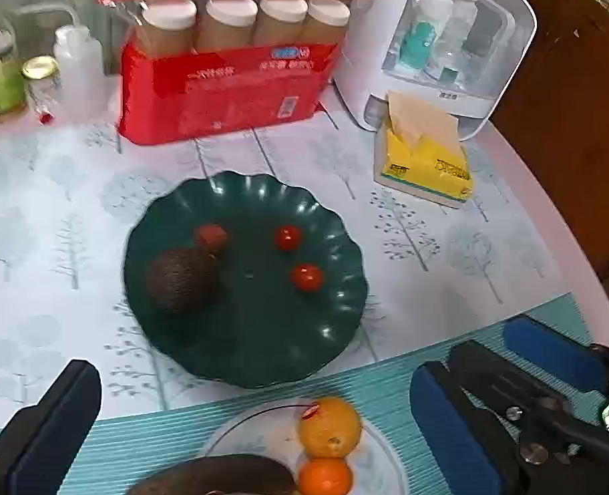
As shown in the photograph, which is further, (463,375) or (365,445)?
(365,445)

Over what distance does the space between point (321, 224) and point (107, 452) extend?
0.32 metres

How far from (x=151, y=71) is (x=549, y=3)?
2.13 meters

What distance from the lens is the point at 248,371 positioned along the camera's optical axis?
341mm

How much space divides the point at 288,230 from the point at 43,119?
37.3 centimetres

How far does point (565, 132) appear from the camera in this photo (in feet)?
5.60

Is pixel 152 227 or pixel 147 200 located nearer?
pixel 152 227

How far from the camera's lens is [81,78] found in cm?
43.7

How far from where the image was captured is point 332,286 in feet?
1.38

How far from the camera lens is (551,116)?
1.76m

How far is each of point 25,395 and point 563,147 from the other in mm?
2230

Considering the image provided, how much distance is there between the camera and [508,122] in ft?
6.62

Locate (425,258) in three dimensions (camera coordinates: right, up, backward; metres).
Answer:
(0.150, -0.013, -0.495)

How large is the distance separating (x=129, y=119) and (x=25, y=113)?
0.629ft

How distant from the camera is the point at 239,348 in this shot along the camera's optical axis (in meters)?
0.36

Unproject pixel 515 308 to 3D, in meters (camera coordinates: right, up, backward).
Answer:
(0.283, -0.079, -0.491)

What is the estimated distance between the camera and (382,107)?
56.9 centimetres

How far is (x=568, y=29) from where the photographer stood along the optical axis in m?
1.50

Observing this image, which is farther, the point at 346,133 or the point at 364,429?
the point at 346,133

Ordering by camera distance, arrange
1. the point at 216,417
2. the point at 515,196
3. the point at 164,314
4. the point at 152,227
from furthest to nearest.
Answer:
the point at 515,196 > the point at 152,227 > the point at 164,314 > the point at 216,417

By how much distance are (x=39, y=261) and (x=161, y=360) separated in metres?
0.17

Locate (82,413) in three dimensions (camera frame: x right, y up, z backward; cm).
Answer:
(-5.7, -4.4, -9.0)

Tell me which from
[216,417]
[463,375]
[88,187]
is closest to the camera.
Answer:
[463,375]
